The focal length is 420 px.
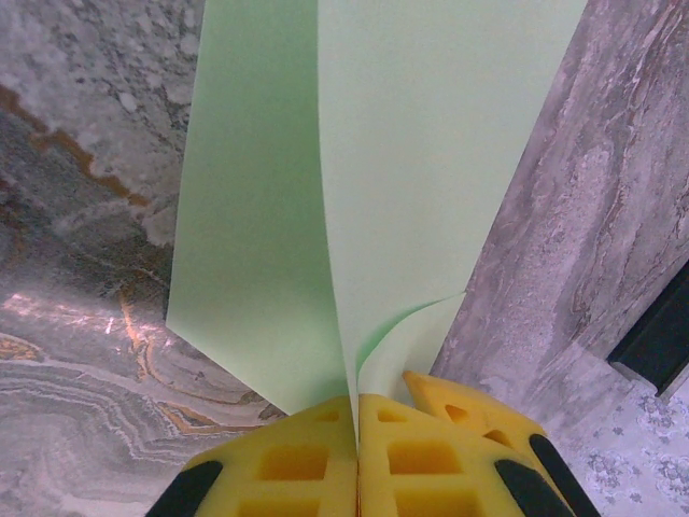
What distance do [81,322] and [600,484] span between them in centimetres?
74.0

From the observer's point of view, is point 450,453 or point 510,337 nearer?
point 450,453

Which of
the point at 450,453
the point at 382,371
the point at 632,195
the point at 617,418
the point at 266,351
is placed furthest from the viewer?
the point at 617,418

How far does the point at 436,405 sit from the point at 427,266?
0.143ft

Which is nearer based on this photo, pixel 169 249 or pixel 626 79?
pixel 169 249

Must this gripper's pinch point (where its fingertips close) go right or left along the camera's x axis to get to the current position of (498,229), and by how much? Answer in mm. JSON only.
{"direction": "right", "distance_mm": 52}

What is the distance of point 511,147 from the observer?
5.15 inches

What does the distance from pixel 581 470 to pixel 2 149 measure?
0.77 m

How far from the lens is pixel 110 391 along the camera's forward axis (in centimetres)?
9.3

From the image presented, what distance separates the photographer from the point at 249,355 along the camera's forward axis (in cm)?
11.1

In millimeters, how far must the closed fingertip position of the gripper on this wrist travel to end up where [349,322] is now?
34

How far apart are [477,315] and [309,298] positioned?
9.4 centimetres

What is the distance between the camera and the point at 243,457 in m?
0.06

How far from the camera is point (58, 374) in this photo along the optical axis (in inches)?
3.31

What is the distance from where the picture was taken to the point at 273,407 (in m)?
0.13

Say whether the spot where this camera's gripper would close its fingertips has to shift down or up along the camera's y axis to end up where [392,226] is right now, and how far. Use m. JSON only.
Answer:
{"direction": "up", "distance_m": 0.044}

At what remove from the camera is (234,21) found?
0.227ft

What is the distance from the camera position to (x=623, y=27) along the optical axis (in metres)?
0.13

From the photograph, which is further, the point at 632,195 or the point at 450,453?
the point at 632,195

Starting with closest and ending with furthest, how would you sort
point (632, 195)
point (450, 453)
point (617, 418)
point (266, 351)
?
point (450, 453) → point (266, 351) → point (632, 195) → point (617, 418)

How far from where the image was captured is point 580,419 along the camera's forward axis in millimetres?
459

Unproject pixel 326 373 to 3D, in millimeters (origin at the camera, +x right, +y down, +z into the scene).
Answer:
(-7, 34, 126)

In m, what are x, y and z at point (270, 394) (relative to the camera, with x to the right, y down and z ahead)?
(-0.023, 0.040, 0.124)

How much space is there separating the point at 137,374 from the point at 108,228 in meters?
0.04

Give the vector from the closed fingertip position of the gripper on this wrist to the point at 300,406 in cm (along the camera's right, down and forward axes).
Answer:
(-1.7, 1.1, 3.8)

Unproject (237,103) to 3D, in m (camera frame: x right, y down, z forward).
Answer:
(-0.020, -0.028, 0.077)

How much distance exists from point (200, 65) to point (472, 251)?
0.11 metres
